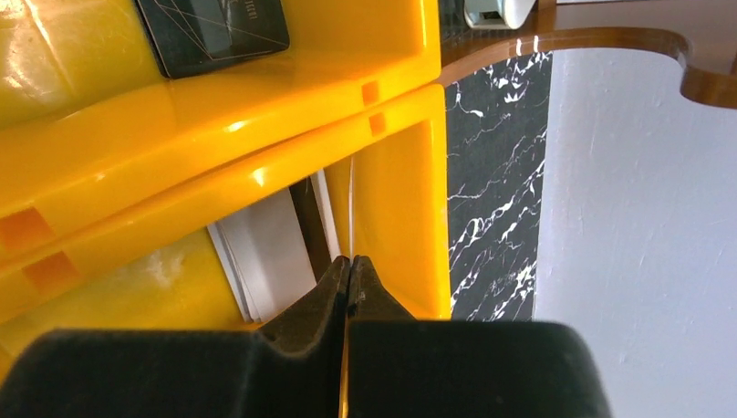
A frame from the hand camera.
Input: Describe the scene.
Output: Two yellow plastic bins sit side by side, one holding a dark flat item with thin lines and the other holding flat white items beside a dark strip. Black gripper fingers reach in from the bottom edge. Beyond the bins are a black marble-patterned surface with white veins, brown wooden trim and a pale wall.
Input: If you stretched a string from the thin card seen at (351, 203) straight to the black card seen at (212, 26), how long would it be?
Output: Approx. 9.7 centimeters
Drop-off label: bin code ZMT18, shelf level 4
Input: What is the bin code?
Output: ZMT18
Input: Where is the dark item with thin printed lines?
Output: In the upper yellow bin
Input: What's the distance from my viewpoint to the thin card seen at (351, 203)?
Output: Approx. 20.0 centimeters
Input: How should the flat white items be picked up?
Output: Grip them gently by an exposed edge so they don't bend, and keep the fingers clear of the bin walls.
